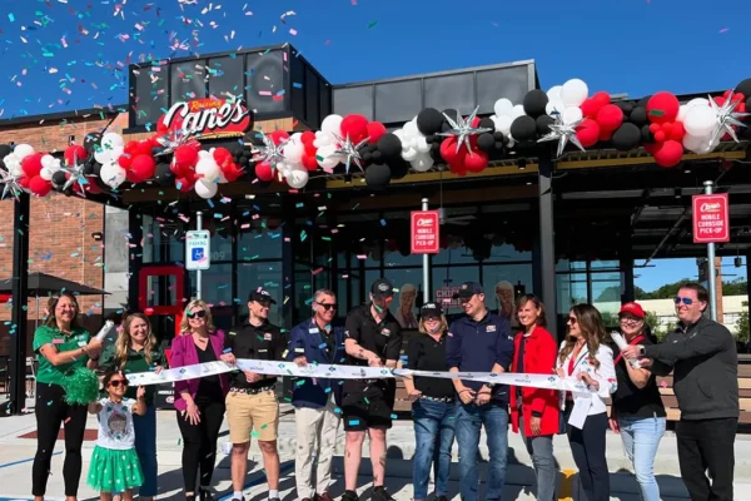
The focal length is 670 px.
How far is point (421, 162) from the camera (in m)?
8.328
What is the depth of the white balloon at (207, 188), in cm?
913.3
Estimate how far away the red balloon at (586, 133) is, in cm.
749.6
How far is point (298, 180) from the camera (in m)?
8.898
